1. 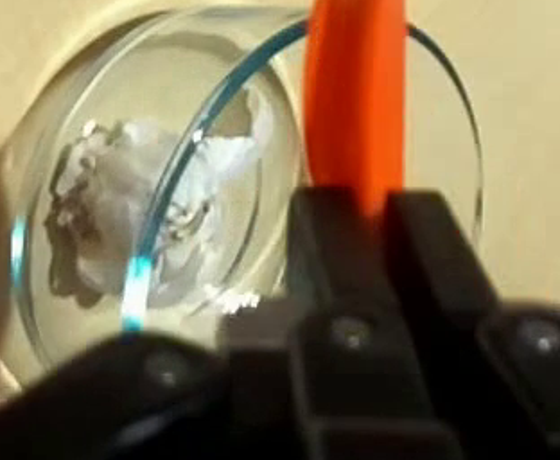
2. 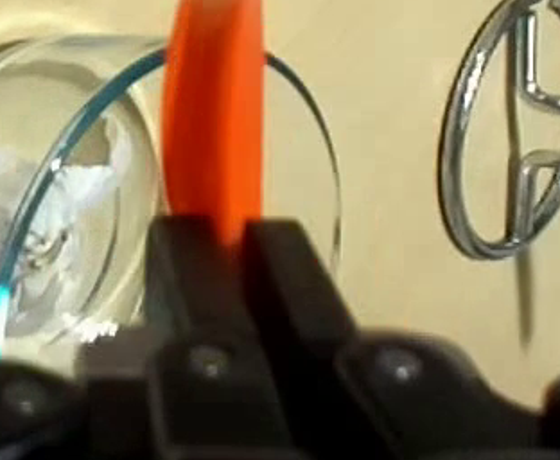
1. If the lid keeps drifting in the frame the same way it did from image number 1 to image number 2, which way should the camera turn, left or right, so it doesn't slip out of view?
Left
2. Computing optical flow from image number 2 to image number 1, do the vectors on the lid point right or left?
Right
